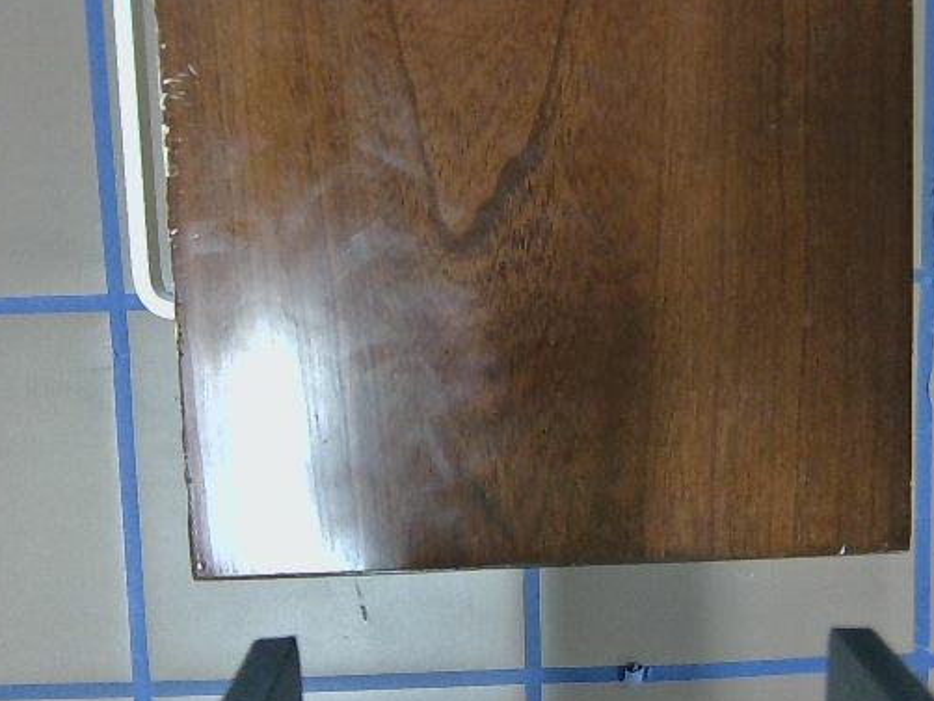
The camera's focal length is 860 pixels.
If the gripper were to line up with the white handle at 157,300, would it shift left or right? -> Left
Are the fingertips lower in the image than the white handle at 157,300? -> Yes
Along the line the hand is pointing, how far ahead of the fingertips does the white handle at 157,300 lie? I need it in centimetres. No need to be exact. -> About 22 centimetres
